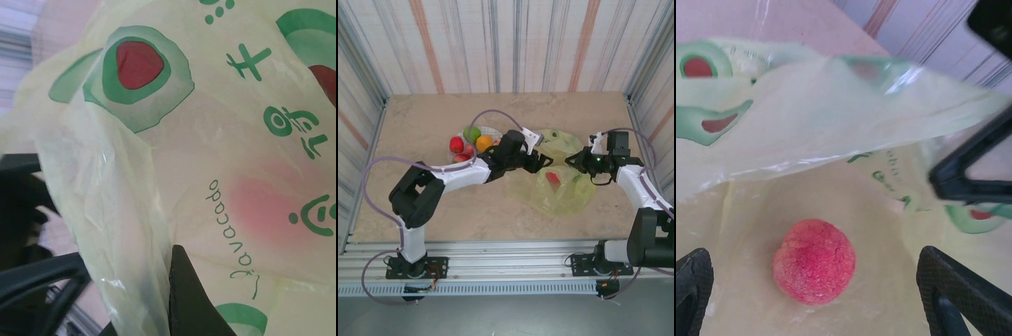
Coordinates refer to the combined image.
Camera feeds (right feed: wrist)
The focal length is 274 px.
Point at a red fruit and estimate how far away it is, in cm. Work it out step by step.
Pixel: (814, 261)
Edges: (794, 299), (835, 227)
Size in pixels = √((835 − 794)² + (299 − 227)²) = 83 px
Real size ≈ 5.6 cm
Distance = focal length × real size / size in pixels = 274 × 5.6 / 83 = 18.5 cm
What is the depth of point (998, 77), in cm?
44.3
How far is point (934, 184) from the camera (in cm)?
12.9
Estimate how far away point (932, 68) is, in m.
0.495
